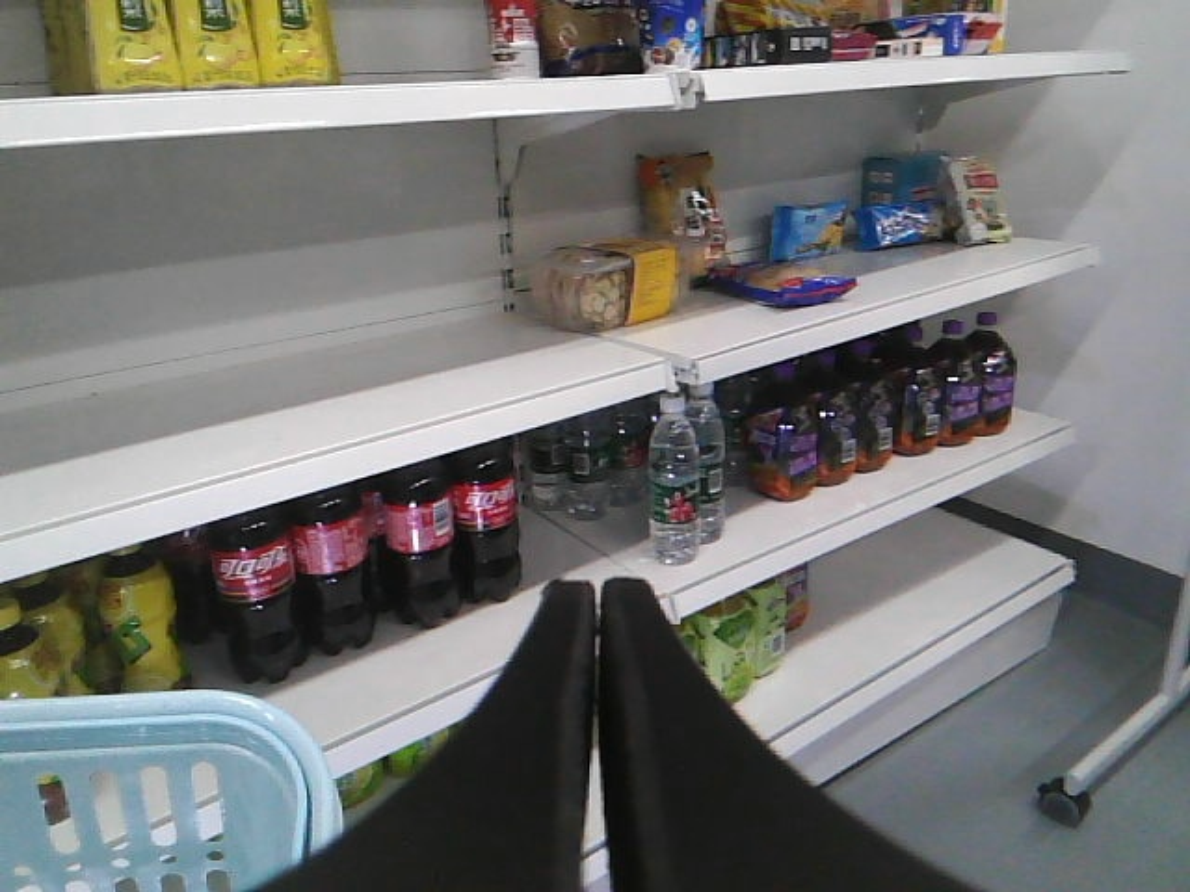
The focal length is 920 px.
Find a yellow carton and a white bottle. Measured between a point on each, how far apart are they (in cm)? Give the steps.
Yellow carton: at (212, 28), depth ≈ 73.8 cm
White bottle: at (675, 445), depth ≈ 112.1 cm
Difference across the image ≈ 53.1 cm
Depth difference = 112.1 - 73.8 = 38.3 cm
Straight-line distance = sqrt(difference across the image^2 + depth difference^2) = sqrt(53.1^2 + 38.3^2) = 65.5 cm
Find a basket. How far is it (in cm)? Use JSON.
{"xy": [175, 790], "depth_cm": 33.6}
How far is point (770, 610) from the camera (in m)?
1.30
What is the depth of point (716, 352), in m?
1.02
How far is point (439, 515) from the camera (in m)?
1.02
